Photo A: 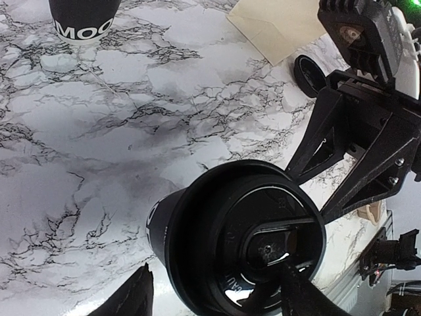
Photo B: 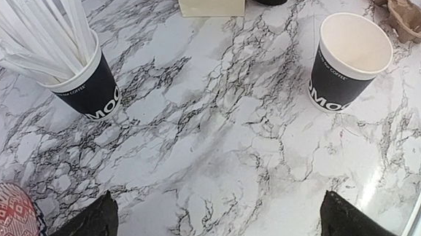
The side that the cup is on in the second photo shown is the right.
